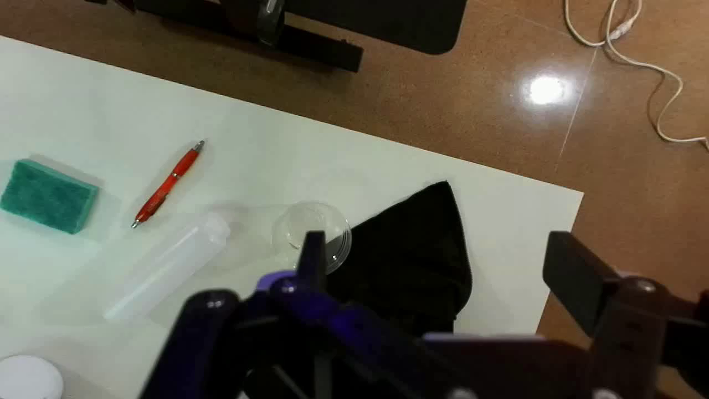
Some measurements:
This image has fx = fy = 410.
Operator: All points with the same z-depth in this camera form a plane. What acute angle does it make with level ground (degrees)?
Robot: 17
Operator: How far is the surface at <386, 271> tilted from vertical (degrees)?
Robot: 42
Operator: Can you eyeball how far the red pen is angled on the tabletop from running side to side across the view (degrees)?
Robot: 50
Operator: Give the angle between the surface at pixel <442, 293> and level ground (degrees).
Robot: 18
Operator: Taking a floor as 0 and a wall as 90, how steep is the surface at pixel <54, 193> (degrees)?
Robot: 2
